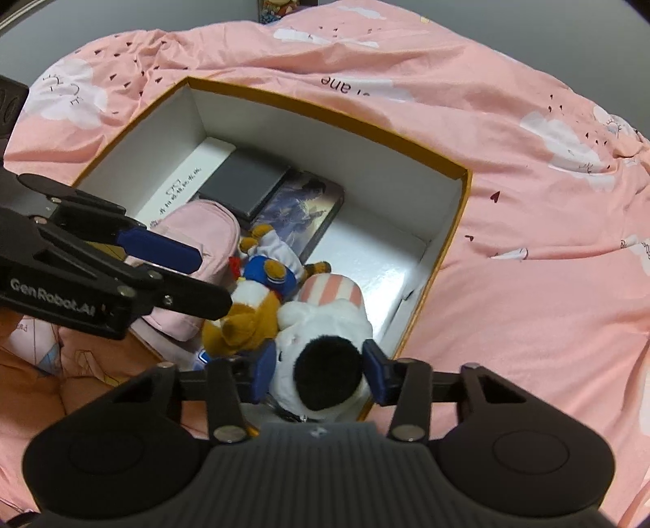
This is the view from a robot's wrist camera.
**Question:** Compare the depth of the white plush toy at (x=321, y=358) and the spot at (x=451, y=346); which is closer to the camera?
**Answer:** The white plush toy at (x=321, y=358).

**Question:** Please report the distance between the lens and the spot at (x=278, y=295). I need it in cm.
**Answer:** 23.2 centimeters.

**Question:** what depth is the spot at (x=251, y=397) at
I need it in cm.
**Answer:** 9.5 centimeters.

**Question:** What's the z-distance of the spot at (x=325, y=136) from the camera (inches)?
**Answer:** 9.6 inches.

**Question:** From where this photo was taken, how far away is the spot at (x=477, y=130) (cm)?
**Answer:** 33.8 centimeters.

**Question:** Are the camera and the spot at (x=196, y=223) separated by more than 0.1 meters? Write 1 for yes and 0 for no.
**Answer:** 1

